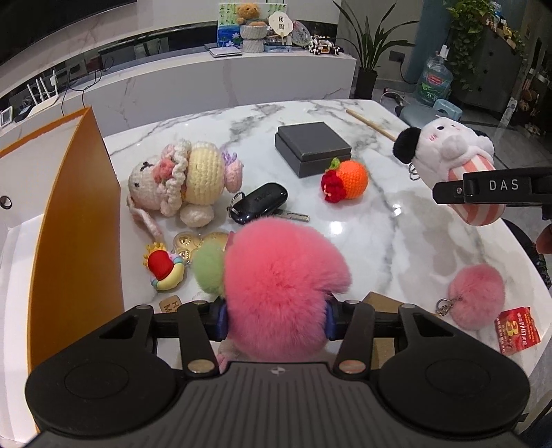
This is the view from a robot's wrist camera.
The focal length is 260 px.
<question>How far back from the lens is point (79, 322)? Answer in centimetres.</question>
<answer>10.7 cm.</answer>
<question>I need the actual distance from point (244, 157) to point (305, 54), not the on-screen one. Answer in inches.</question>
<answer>48.6 in.</answer>
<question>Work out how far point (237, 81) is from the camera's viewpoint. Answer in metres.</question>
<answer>1.160 m.</answer>
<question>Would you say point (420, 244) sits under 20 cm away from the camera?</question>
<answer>No.</answer>
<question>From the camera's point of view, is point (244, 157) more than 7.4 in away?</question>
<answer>Yes.</answer>
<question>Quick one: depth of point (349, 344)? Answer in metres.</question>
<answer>0.072 m.</answer>
